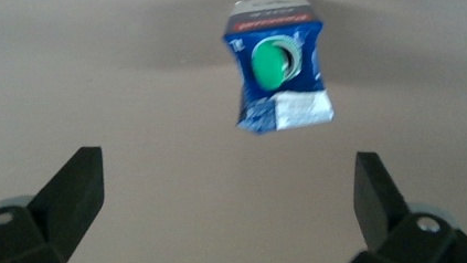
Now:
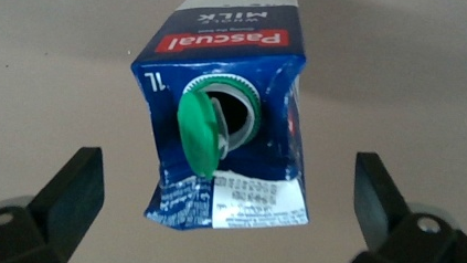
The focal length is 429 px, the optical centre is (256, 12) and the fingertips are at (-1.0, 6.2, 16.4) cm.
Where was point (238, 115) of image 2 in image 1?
[288, 58]
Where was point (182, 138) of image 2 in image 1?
[256, 75]
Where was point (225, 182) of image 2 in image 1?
[283, 101]
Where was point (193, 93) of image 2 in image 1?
[264, 45]
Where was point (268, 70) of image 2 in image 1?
[302, 31]
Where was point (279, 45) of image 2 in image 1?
[306, 20]
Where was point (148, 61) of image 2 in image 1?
[231, 34]
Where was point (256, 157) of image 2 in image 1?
[300, 83]
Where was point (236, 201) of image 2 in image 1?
[290, 110]
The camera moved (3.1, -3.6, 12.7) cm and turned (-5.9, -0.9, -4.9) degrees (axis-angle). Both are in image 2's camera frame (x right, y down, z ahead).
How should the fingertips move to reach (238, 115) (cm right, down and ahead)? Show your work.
Same point in image 1: (288, 58)
Lens distortion: small
With the camera's turn undone = (288, 58) rotated by (5.9, 0.9, 4.9) degrees = (292, 17)
Disparity in y = 17 - 115 = -98 px
Pixels from centre = 17 - 12 = 5 px
Depth = (focal length * move down - pixels from centre * move ahead) / disparity = (429 * (-3.6) - 5 * 12.7) / (-98) = (-1544.4 - 63.5) / (-98) = -1607.9 / (-98) = 16.4 cm
Right of the camera = (x - centre x) * depth / focal length = (238 - 256) * 16.4 / 429 = -0.7 cm
Down from the camera = (y - centre y) * depth / focal length = (115 - 12) * 16.4 / 429 = 3.9 cm
From the fingertips = (right, down, depth) - fingertips = (-0.7, 3.9, 16.4) - (-1.0, 6.2, 16.4) = (0.3, -2.3, 0.0) cm
Would closing now pinch that exact spot? no
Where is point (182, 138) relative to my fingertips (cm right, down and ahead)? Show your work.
Same point in image 1: (256, 75)
Lens distortion: small
With the camera's turn undone = (256, 75) rotated by (5.9, 0.9, 4.9) degrees = (259, 31)
Disparity in y = 31 - 138 = -107 px
Pixels from centre = 31 - 12 = 19 px
Depth = (focal length * move down - pixels from centre * move ahead) / disparity = (429 * (-3.6) - 19 * 12.7) / (-107) = (-1544.4 - 241.3) / (-107) = -1785.7 / (-107) = 16.7 cm
Right of the camera = (x - centre x) * depth / focal length = (182 - 256) * 16.7 / 429 = -2.9 cm
Down from the camera = (y - centre y) * depth / focal length = (138 - 12) * 16.7 / 429 = 4.9 cm
From the fingertips = (right, down, depth) - fingertips = (-2.9, 4.9, 16.7) - (-1.0, 6.2, 16.4) = (-1.9, -1.3, 0.3) cm
Would closing now pinch that exact spot? maybe
